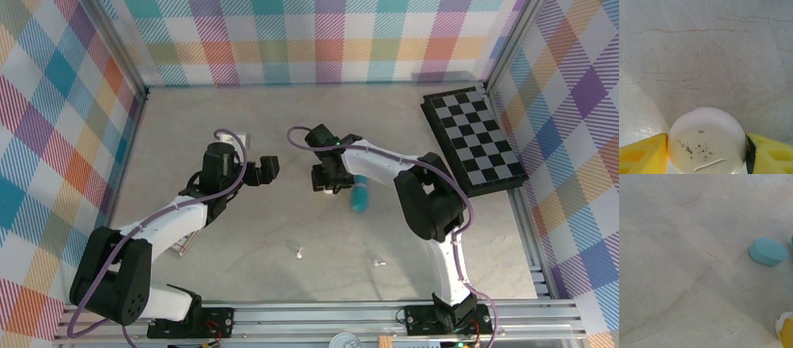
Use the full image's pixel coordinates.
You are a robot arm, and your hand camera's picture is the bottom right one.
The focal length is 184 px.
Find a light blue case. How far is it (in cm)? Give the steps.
Position in the image: (768, 250)
Opposite edges: (750, 245), (786, 258)
Size in pixels = √((786 - 750)² + (258 - 245)²) = 38 px
Physical size ≈ 6.1 cm
Depth = focal length × physical size / size in pixels = 184 × 6.1 / 38 = 29.5 cm
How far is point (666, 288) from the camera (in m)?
0.23
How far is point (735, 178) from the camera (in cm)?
41.7
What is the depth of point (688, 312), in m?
0.23
